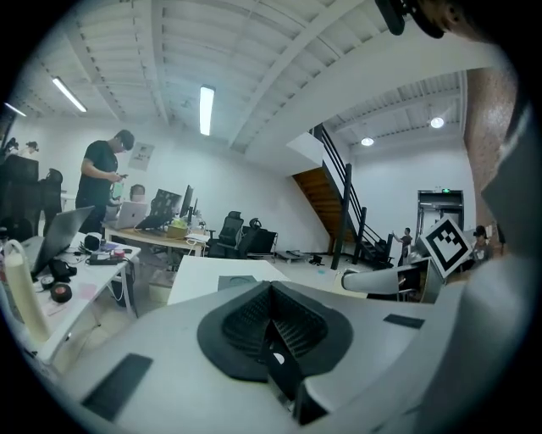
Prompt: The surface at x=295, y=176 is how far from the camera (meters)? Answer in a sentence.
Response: The surface at x=295, y=176 has a depth from the camera of 4.77 m.

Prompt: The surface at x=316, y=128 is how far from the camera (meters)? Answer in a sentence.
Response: The surface at x=316, y=128 has a depth from the camera of 3.27 m.

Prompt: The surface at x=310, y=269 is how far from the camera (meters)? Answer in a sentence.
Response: The surface at x=310, y=269 has a depth from the camera of 3.68 m.

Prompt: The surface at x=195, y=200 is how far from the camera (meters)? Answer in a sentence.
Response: The surface at x=195, y=200 has a depth from the camera of 3.03 m.

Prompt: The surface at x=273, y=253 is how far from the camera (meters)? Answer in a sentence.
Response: The surface at x=273, y=253 has a depth from the camera of 4.00 m.

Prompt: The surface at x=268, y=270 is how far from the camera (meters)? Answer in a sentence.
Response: The surface at x=268, y=270 has a depth from the camera of 0.86 m.

